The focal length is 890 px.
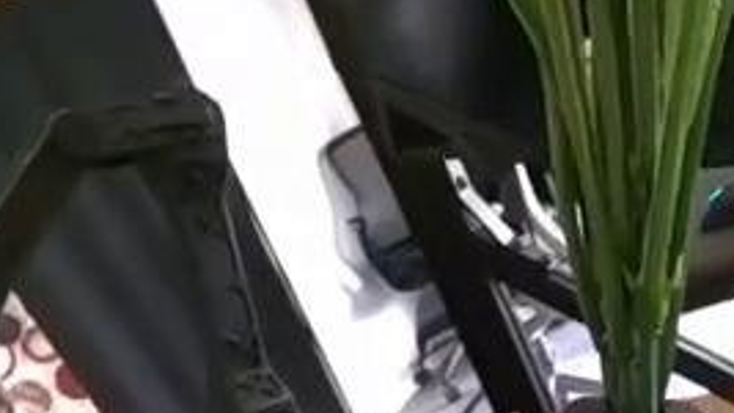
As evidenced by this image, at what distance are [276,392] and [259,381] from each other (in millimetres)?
20

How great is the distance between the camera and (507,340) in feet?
1.93

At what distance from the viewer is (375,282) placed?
3583 millimetres

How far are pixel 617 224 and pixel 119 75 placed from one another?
2.57 metres

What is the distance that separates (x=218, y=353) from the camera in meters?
0.72

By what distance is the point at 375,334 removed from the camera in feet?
11.32

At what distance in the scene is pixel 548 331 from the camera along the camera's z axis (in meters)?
0.60

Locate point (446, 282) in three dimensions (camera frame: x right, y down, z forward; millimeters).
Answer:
(54, 50, 599)

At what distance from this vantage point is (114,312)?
2.48 meters

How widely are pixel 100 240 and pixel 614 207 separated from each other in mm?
2523

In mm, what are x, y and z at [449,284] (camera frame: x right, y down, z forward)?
(56, 52, 598)

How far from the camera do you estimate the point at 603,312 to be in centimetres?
9.9

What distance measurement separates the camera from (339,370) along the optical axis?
3040mm

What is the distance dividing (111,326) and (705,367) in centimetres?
213.9

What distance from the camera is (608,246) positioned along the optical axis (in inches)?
3.83

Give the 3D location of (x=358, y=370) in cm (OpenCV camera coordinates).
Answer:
(-2.2, 58.4, 322.8)
